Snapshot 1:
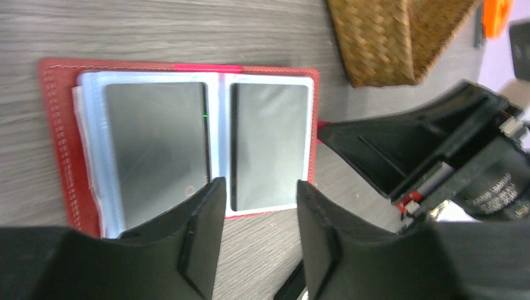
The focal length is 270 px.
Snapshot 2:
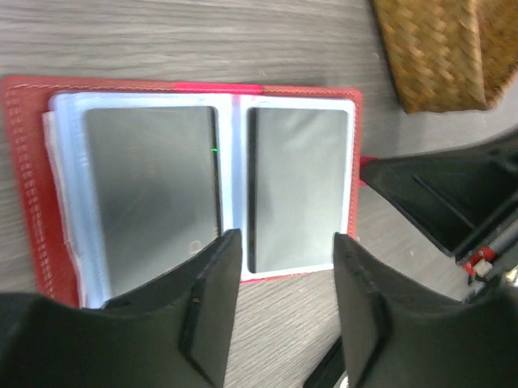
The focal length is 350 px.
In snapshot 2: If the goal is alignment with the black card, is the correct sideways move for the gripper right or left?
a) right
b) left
b
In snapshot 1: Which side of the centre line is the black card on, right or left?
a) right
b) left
b
